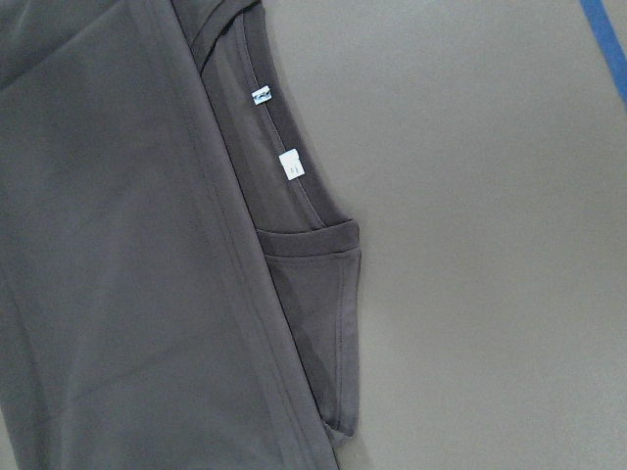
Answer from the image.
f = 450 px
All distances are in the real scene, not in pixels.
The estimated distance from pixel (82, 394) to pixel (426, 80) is 14 inches.
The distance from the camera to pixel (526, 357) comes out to 11 inches.
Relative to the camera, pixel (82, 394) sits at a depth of 15 inches.
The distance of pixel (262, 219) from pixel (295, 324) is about 3 inches.
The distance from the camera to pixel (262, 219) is 13 inches.
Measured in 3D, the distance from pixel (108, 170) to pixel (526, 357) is 13 inches.
